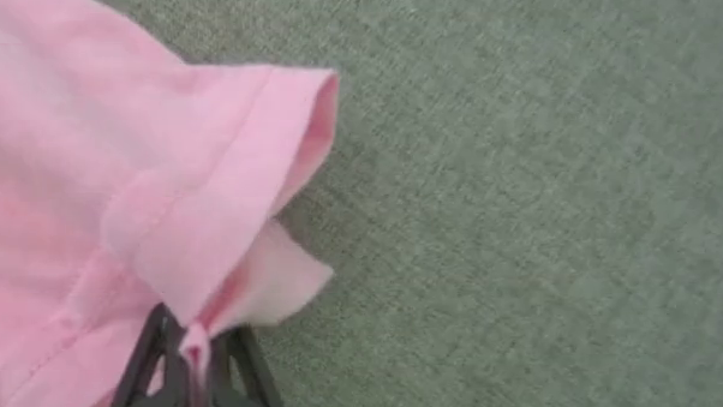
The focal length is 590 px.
Give me the depth of the spot at (453, 111). No need to be exact.
15 centimeters
quick check: the spot at (18, 121) or the spot at (416, 225) closer to cam?
the spot at (18, 121)
i need the depth for the spot at (706, 399)
No need to be exact.
15 centimeters
i need the depth for the spot at (562, 34)
No need to be exact.
17 centimeters
